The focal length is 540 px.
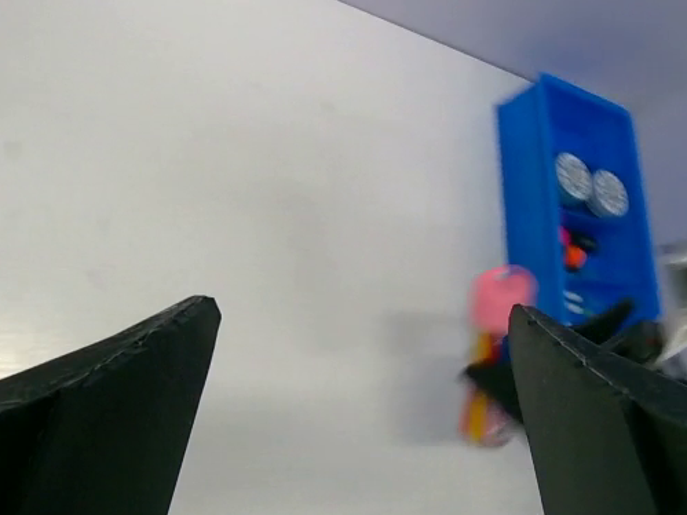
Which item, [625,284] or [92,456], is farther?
[625,284]

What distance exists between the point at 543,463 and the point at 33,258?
0.424 meters

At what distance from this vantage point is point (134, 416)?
107 millimetres

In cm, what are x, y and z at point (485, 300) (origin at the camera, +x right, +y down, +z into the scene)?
(10.3, 3.1, 38.7)

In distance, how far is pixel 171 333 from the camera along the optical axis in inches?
4.91

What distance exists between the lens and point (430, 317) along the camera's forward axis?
60.0 centimetres

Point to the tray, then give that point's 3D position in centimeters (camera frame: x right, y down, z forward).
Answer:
(533,214), at (23.0, -5.3, 63.9)

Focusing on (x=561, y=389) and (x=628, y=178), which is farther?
(x=628, y=178)

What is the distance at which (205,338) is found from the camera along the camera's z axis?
0.149 metres

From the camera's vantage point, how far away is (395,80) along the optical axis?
0.658 m

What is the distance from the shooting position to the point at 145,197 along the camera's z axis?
1.574 ft

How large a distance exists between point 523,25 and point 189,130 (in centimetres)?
44.6

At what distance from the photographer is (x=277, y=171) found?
549 mm

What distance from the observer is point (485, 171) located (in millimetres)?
698

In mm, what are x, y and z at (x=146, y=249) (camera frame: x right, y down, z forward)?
(-166, -7, 471)

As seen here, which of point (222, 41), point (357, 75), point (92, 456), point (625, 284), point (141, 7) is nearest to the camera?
point (92, 456)

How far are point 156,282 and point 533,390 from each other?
40.0 cm

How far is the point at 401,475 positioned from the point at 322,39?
1.578ft
